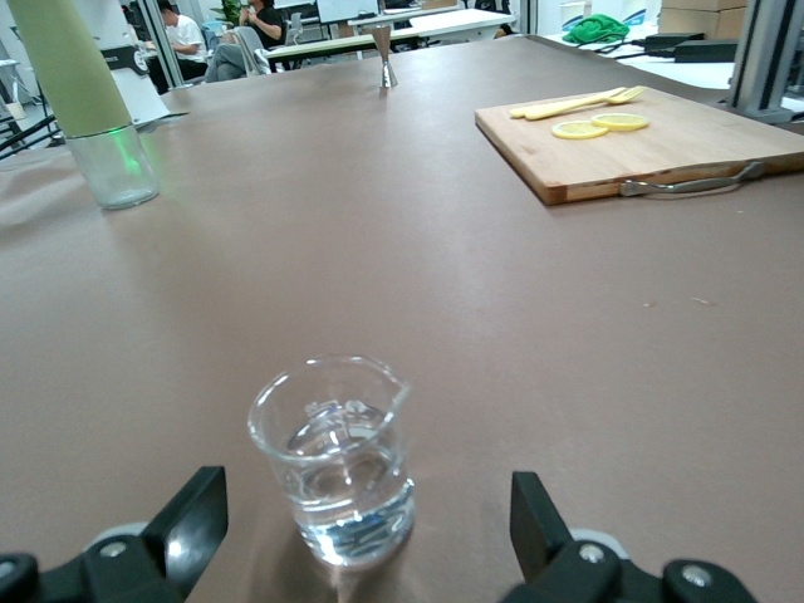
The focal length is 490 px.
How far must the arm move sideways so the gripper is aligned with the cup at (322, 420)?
left by 2.4 cm
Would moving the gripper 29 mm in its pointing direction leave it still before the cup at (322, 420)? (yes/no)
yes
